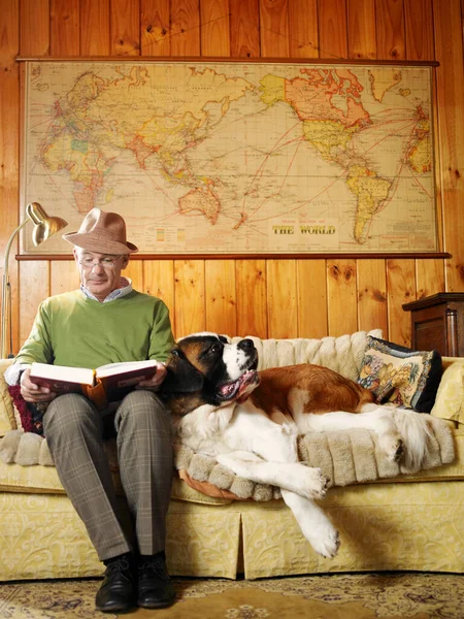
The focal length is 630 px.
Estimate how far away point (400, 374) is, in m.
2.273
